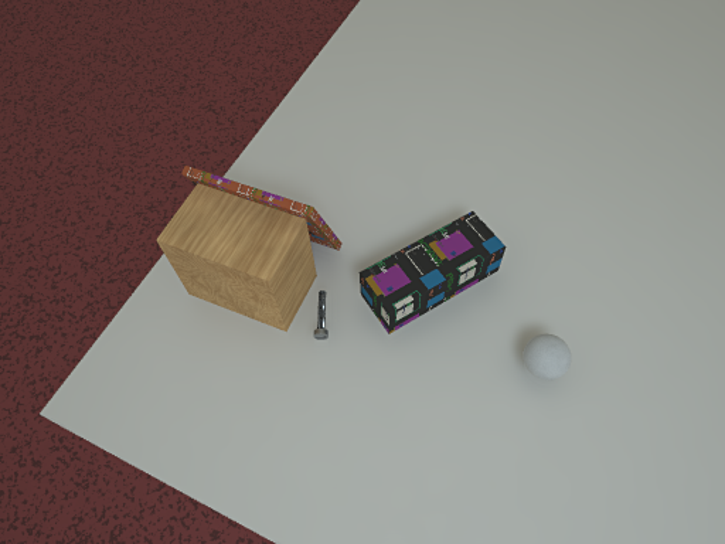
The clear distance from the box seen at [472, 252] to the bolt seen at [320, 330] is 1.4 inches.
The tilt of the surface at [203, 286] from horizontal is 90°.
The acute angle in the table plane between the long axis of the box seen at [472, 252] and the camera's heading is 61°.
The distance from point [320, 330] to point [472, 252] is 6.6 inches.
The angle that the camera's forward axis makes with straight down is 32°.
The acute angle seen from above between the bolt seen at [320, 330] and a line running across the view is 89°.
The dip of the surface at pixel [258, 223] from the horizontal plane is 0°.
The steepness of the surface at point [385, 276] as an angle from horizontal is 0°.
